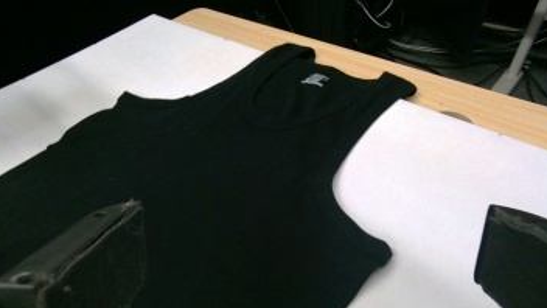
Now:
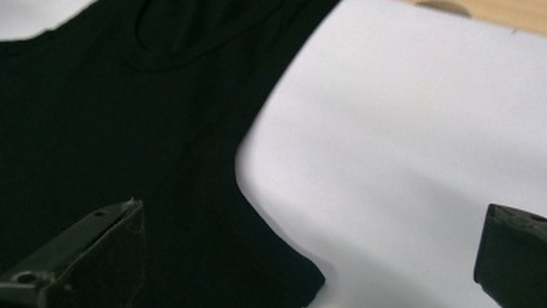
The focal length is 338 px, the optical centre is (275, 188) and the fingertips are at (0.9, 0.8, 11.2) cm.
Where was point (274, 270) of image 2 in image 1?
[360, 245]
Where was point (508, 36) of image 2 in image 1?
[497, 136]
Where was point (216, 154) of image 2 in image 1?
[319, 180]
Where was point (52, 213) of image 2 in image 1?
[202, 206]
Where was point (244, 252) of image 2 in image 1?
[340, 235]
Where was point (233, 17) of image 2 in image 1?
[323, 104]
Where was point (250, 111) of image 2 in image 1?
[340, 158]
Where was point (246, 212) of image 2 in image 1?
[340, 213]
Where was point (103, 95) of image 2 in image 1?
[233, 140]
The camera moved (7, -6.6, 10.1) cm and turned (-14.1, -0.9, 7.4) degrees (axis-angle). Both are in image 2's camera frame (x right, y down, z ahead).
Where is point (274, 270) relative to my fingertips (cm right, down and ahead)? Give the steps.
In image 1: (360, 245)
Lens distortion: small
With the camera's turn undone = (360, 245) rotated by (14.1, 0.9, -7.4) degrees = (366, 150)
Shift in y = 150 - 270 = -120 px
Pixels from centre = 150 - 188 = -38 px
Depth = (focal length · move down - pixels from centre · move ahead) / shift = (338 · (-6.6) - (-38) · 10.1) / (-120) = (-2230.8 - (-383.8)) / (-120) = -1847 / (-120) = 15.4 cm
Right of the camera = (x - centre x) · depth / focal length = (274 - 275) · 15.4 / 338 = 0.0 cm
Down from the camera = (y - centre y) · depth / focal length = (270 - 188) · 15.4 / 338 = 3.7 cm
From the fingertips = (right, down, depth) - fingertips = (0.0, 3.7, 15.4) - (0.9, 0.8, 11.2) = (-0.9, 2.9, 4.2) cm
Between the fingers? no
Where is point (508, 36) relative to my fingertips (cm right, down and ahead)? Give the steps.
In image 1: (497, 136)
Lens distortion: small
With the camera's turn undone = (497, 136) rotated by (14.1, 0.9, -7.4) degrees = (509, 12)
Shift in y = 12 - 36 = -24 px
Pixels from centre = 12 - 188 = -176 px
Depth = (focal length · move down - pixels from centre · move ahead) / shift = (338 · (-6.6) - (-176) · 10.1) / (-24) = (-2230.8 - (-1777.6)) / (-24) = -453.2 / (-24) = 18.9 cm
Right of the camera = (x - centre x) · depth / focal length = (508 - 275) · 18.9 / 338 = 13.0 cm
Down from the camera = (y - centre y) · depth / focal length = (36 - 188) · 18.9 / 338 = -8.5 cm
From the fingertips = (right, down, depth) - fingertips = (13.0, -8.5, 18.9) - (0.9, 0.8, 11.2) = (12.1, -9.3, 7.7) cm
Between the fingers? no
